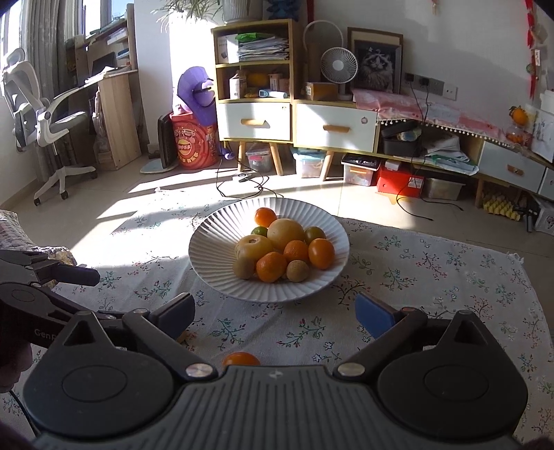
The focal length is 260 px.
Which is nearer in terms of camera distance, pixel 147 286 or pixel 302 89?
pixel 147 286

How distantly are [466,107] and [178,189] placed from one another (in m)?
1.61

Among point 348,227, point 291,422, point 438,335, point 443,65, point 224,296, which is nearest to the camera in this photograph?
point 291,422

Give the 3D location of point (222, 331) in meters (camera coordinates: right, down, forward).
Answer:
(-0.057, 0.106, 0.269)

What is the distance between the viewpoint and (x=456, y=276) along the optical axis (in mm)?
311

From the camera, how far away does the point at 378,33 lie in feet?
2.93

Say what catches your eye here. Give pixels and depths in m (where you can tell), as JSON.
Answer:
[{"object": "small orange", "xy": [241, 359]}, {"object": "white ribbed plate", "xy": [214, 249], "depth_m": 0.339}, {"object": "office chair", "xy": [41, 114]}]

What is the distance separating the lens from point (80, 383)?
37 millimetres

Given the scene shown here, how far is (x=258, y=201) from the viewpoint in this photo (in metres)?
0.41

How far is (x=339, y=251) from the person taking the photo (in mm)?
317

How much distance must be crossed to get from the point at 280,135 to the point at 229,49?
497 mm

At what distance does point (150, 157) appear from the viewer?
5.445 ft

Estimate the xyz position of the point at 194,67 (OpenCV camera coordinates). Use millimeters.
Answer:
(-427, -892, 1111)

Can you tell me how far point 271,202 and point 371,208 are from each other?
76.9 centimetres

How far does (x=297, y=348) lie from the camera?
0.24 m

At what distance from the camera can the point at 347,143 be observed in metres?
1.08

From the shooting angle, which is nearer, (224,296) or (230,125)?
(224,296)

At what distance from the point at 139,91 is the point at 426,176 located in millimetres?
1900
